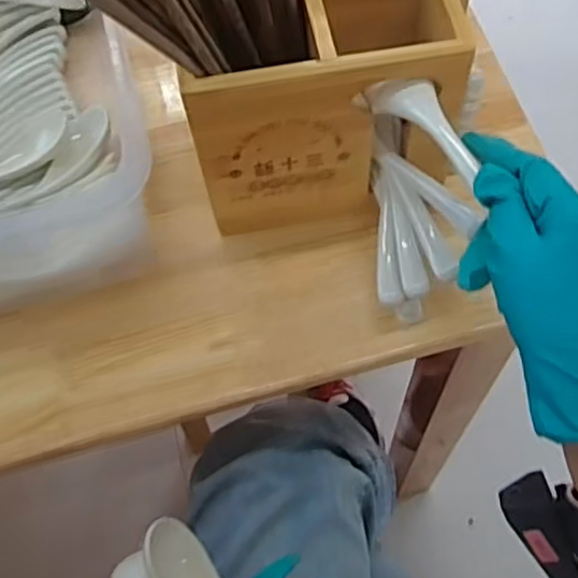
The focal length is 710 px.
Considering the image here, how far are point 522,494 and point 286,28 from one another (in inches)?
12.10

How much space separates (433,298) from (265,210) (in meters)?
0.133

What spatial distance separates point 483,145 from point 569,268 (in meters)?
0.096

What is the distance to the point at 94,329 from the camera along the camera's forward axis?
501 millimetres

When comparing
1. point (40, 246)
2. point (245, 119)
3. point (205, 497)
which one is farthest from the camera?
point (205, 497)

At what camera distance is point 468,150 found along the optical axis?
40.7 cm

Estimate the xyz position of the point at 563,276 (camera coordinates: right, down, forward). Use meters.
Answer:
(0.136, -0.006, 0.346)

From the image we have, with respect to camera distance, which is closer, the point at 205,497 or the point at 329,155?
the point at 329,155

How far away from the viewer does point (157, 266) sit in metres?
0.522

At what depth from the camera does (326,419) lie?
590 mm

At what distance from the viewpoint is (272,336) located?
0.488 meters

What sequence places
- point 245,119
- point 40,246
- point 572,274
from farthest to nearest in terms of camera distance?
1. point 40,246
2. point 245,119
3. point 572,274

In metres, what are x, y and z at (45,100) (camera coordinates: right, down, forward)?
(-0.187, -0.145, 0.574)

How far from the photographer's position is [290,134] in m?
0.440

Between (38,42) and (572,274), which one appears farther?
(38,42)

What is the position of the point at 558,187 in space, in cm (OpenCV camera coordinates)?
(13.7, -5.2, 35.9)

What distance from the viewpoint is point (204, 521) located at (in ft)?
1.772

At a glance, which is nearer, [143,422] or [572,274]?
[572,274]

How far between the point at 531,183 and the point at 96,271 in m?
0.299

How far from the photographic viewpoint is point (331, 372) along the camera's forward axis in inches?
18.81

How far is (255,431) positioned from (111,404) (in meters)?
0.130

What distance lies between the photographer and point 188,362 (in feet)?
1.577

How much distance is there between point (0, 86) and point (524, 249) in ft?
1.403
